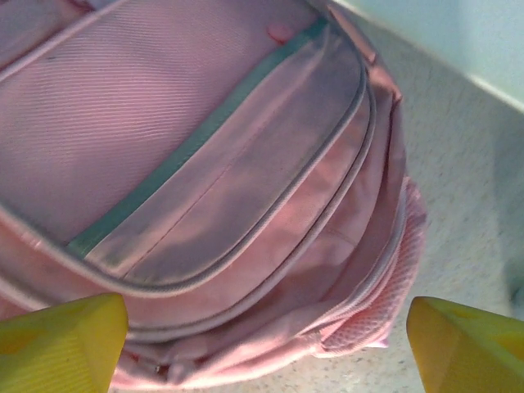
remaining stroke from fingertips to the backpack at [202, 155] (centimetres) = 8.7
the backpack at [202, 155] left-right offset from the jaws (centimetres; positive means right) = -3.3
